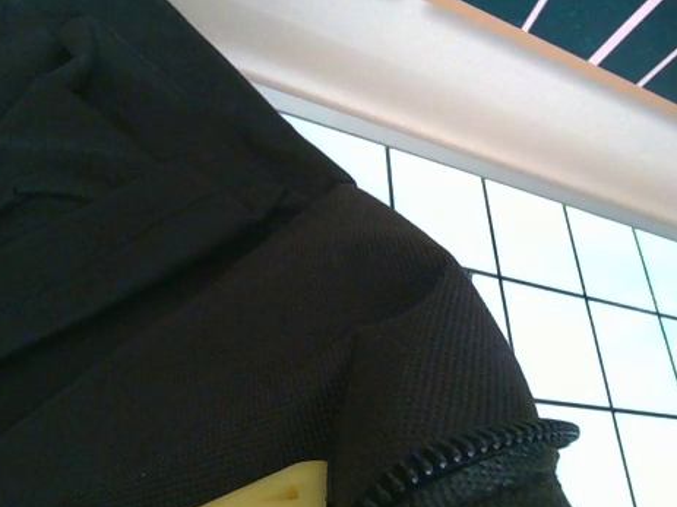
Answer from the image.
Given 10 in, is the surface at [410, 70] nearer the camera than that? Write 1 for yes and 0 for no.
0

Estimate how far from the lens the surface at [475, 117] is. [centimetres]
Approximately 51 cm.

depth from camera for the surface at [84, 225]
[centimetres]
Approximately 27 cm.

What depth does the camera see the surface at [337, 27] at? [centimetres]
Approximately 42 cm.

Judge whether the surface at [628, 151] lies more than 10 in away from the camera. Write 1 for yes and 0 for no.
1

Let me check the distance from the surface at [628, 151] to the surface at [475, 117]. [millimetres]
Approximately 167 mm.

